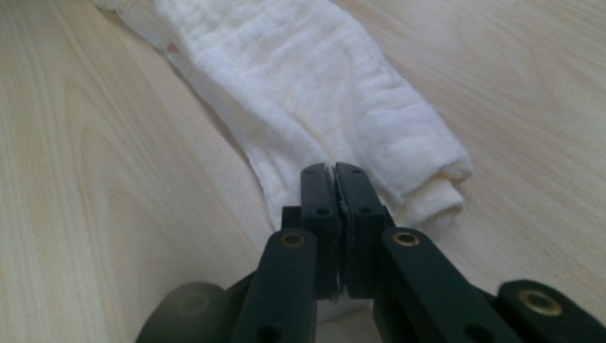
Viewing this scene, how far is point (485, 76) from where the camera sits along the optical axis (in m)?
0.14

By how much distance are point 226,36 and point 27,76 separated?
120mm

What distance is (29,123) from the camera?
0.521ft

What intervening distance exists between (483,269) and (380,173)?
46 mm

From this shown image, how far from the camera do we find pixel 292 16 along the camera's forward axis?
0.15 m

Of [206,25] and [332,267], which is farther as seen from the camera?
[206,25]

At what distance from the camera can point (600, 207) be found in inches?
4.09

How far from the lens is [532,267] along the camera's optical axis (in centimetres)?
9.8

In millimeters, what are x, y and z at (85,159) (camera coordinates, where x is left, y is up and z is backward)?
(101, 6, -143)

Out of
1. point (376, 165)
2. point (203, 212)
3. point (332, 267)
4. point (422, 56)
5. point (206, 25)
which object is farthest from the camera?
point (206, 25)

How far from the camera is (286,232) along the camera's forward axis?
7.3 centimetres

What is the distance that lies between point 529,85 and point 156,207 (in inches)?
6.45

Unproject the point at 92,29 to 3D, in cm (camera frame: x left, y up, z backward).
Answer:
(13.0, 8.9, -19.0)

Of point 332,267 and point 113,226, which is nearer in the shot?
point 332,267

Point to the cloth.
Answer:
[315,79]

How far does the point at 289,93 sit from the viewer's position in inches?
5.16

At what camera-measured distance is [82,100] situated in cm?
16.2

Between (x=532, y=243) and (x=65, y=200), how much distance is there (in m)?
0.18
